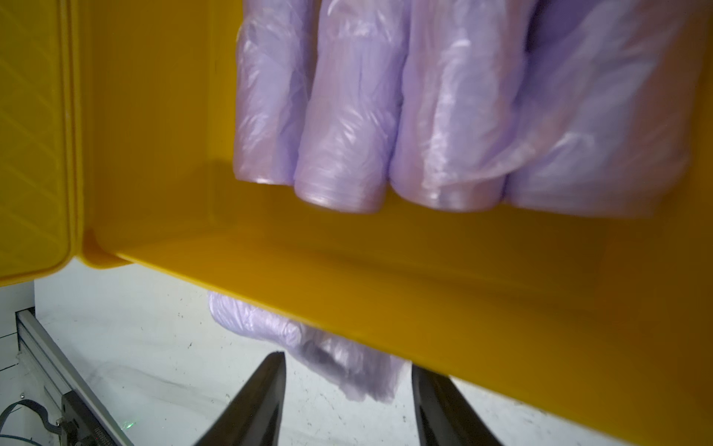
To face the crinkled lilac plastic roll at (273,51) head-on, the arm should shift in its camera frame up.
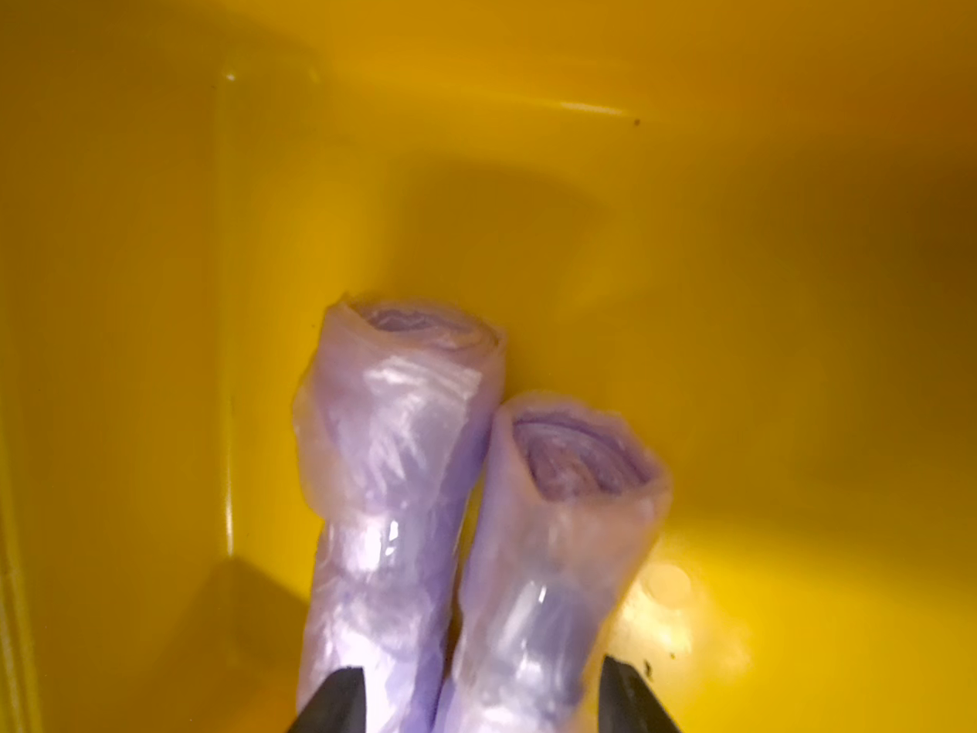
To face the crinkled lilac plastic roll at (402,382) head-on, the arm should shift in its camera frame up.
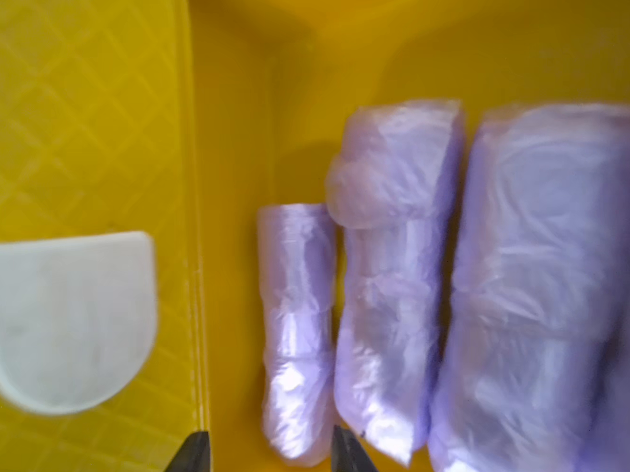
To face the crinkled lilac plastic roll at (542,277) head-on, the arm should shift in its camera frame up.
